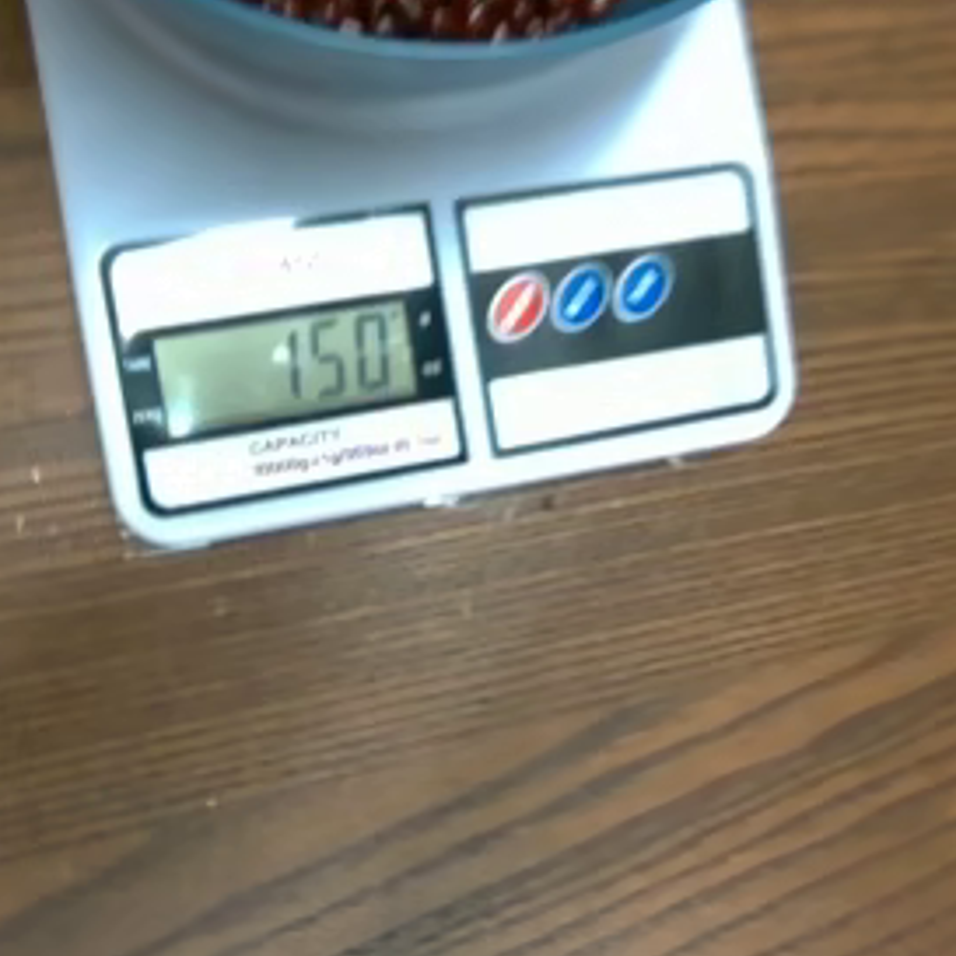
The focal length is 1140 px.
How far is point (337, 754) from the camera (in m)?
0.252
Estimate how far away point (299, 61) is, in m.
0.182
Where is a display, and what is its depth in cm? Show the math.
Position in the image: (302, 362)
Endpoints: (162, 387), (411, 348)
Size in the image = √((411 − 162)² + (387 − 348)²) = 252 px
True size ≈ 5.2 cm
Distance from the camera = focal length × true size / size in the image = 1140 × 5.2 / 252 = 23.5 cm
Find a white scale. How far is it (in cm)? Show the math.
Position in the image: (428, 299)
Endpoints: (68, 231), (759, 114)
Size in the image = √((759 − 68)² + (231 − 114)²) = 701 px
True size ≈ 15.1 cm
Distance from the camera = focal length × true size / size in the image = 1140 × 15.1 / 701 = 24.6 cm
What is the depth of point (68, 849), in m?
0.240
